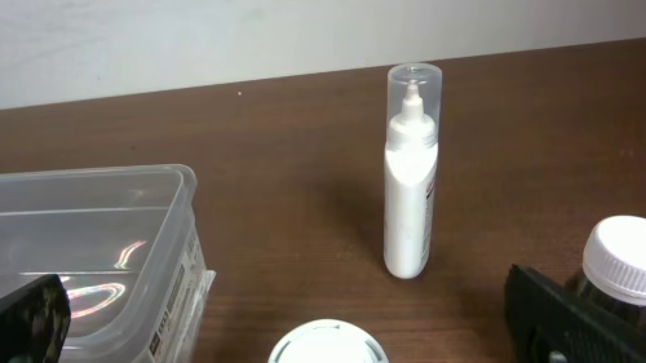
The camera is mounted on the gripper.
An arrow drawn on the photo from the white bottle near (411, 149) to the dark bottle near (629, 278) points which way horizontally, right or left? right
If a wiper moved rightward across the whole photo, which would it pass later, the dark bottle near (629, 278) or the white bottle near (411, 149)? the dark bottle
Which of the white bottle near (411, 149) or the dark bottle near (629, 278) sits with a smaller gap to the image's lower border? the dark bottle
